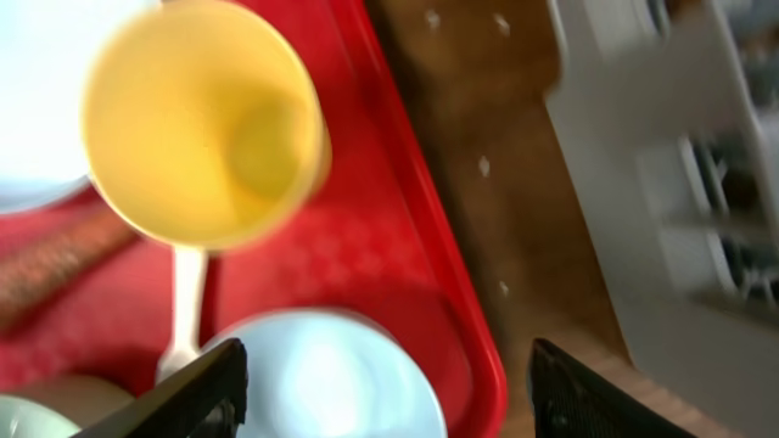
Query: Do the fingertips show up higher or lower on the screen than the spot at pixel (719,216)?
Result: In the image, the fingertips appear lower than the spot at pixel (719,216).
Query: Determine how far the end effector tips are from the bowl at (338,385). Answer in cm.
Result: 12.2 centimeters from the fingertips.
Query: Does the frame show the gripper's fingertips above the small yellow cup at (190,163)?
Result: No.
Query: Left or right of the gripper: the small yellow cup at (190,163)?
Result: Left for the small yellow cup at (190,163).
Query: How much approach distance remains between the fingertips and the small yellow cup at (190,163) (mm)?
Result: Approximately 79 millimeters.
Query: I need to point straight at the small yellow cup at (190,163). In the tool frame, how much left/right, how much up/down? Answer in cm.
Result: Go 7.9 centimeters left and 2.4 centimeters up.
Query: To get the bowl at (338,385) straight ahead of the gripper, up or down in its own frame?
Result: Go down.
